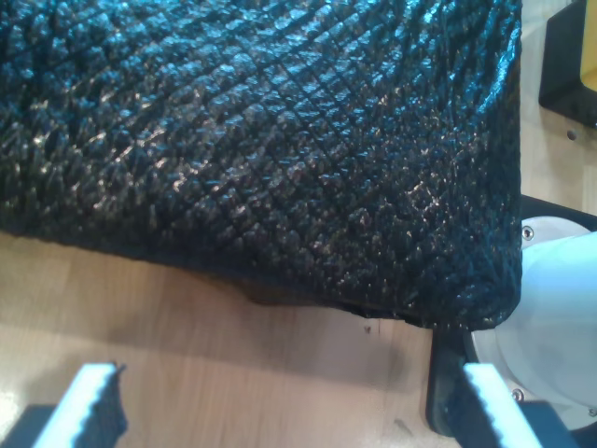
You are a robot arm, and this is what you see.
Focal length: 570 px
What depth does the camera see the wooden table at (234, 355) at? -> around 286 mm
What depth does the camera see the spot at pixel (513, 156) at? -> around 251 mm
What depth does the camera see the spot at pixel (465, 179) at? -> around 230 mm
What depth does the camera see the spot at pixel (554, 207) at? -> around 359 mm
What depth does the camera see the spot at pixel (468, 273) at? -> around 225 mm
